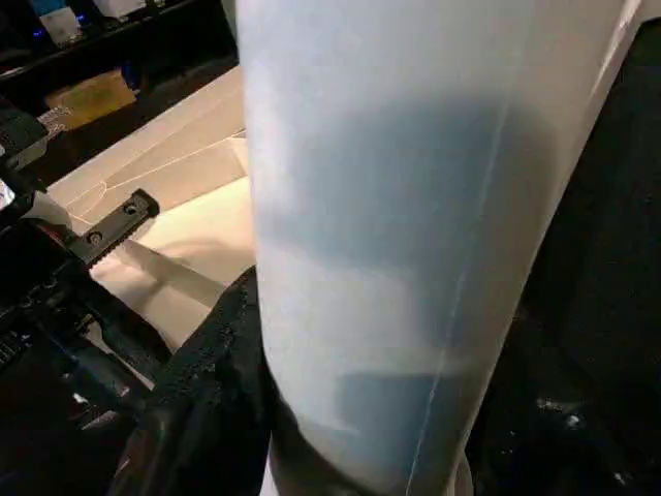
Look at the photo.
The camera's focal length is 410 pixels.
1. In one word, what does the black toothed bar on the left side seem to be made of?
Plastic
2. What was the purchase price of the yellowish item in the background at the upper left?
The price of the yellowish item cannot be determined from the photo.
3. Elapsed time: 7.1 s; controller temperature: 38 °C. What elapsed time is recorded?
7.1 seconds
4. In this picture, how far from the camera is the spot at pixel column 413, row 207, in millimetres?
45 millimeters.
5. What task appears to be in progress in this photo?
A gripper appears to be handling a large, pale, column-shaped object.
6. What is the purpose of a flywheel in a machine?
A flywheel stores rotational energy and helps to keep the machine's speed steady.
